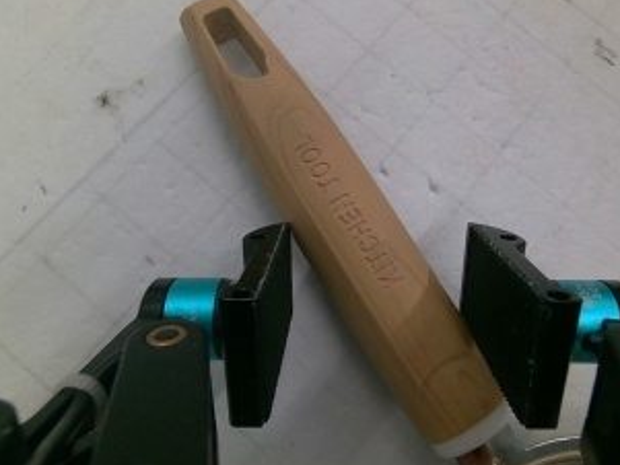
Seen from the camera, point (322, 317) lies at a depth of 111 mm.
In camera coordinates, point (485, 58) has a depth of 130 mm.
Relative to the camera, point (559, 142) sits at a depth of 126 mm.
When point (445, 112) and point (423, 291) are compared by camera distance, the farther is point (445, 112).
